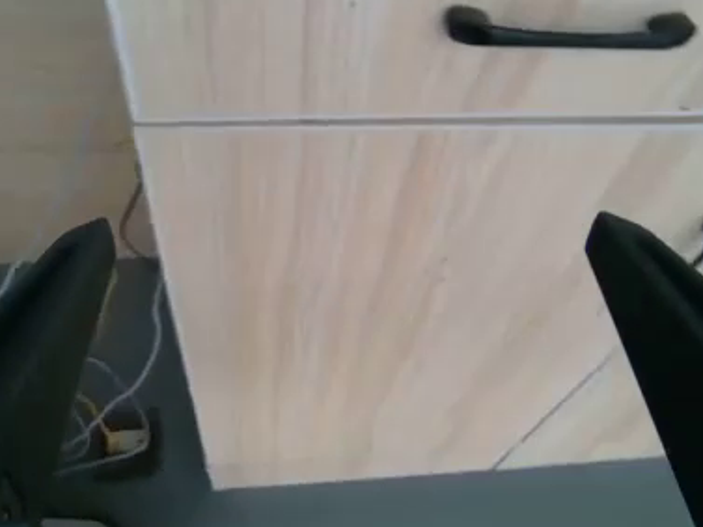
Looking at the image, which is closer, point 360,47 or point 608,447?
point 360,47

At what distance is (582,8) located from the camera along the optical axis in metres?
0.31

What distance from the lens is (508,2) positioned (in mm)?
301

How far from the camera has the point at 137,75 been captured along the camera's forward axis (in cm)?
30.0

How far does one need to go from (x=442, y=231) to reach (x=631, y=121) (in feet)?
0.48

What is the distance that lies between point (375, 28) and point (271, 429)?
1.911 feet

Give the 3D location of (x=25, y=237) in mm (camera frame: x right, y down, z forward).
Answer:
(-595, -47, 1070)

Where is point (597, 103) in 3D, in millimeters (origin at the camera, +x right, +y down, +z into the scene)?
(147, -96, 374)

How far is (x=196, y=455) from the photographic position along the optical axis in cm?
99.2

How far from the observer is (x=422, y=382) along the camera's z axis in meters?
0.73

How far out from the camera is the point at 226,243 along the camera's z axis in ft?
1.45

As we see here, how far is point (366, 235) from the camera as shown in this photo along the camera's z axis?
46.0 cm

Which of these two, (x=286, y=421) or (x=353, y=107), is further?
(x=286, y=421)

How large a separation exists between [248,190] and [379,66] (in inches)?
4.83

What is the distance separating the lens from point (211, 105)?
325mm

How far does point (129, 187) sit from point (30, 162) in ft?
0.51

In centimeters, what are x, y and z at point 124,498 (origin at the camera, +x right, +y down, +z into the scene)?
(-36.3, 37.6, 94.8)

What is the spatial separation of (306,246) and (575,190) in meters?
0.20

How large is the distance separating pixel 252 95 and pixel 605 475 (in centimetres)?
96.4

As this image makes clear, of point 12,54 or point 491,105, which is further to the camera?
point 12,54

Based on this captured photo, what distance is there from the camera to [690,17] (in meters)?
0.33

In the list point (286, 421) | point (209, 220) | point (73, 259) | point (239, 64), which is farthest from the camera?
point (286, 421)

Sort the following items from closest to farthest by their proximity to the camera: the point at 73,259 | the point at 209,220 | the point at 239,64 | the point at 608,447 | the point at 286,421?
the point at 73,259 → the point at 239,64 → the point at 209,220 → the point at 286,421 → the point at 608,447
